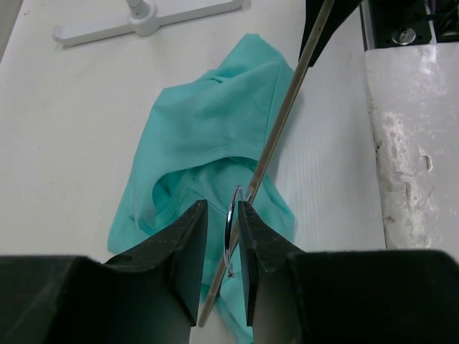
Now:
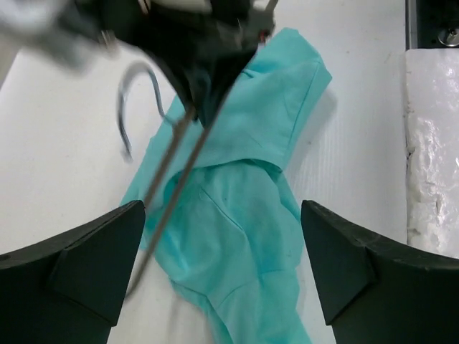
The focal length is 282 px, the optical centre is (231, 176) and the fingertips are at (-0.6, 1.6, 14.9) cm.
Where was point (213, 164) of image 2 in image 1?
[198, 165]
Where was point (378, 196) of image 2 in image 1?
[353, 189]
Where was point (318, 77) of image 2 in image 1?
[282, 74]
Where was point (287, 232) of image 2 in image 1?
[277, 227]
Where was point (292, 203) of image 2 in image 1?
[278, 198]
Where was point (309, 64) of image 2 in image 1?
[272, 64]
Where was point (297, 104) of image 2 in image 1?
[267, 102]
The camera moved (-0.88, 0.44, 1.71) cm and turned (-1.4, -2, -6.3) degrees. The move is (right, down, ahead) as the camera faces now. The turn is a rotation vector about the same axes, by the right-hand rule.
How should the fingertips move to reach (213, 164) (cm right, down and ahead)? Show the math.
In image 1: (198, 165)
Lens distortion: small
Without the rotation = (198, 165) rotated by (1.4, 2, 6.3) degrees = (210, 155)
Parallax in y = 155 - 164 = -9 px, too small to triangulate
Depth by eye ≈ 30.2 cm
Right of the camera = (x - centre x) · depth / focal length = (213 - 231) · 30.2 / 282 = -1.9 cm
Down from the camera = (y - centre y) · depth / focal length = (164 - 176) · 30.2 / 282 = -1.3 cm
From the fingertips = (right, down, depth) - fingertips = (-1.9, -1.3, 30.2) - (-0.6, 1.6, 14.9) = (-1.3, -2.9, 15.3) cm
Between the fingers? no
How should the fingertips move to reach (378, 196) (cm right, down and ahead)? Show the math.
In image 1: (353, 189)
Lens distortion: small
Without the rotation = (353, 189) rotated by (1.4, 2, 6.3) degrees = (363, 196)
Parallax in x = 363 - 378 = -15 px
Pixels from centre = 363 - 231 = 132 px
Depth = (focal length · move right - pixels from centre · move ahead) / parallax = (282 · (-0.88) - 132 · 1.71) / (-15) = (-248.16 - 225.72) / (-15) = -473.88 / (-15) = 31.6 cm
Right of the camera = (x - centre x) · depth / focal length = (378 - 231) · 31.6 / 282 = 16.5 cm
Down from the camera = (y - centre y) · depth / focal length = (196 - 176) · 31.6 / 282 = 2.2 cm
From the fingertips = (right, down, depth) - fingertips = (16.5, 2.2, 31.6) - (-0.6, 1.6, 14.9) = (17.1, 0.6, 16.7) cm
Between the fingers? no
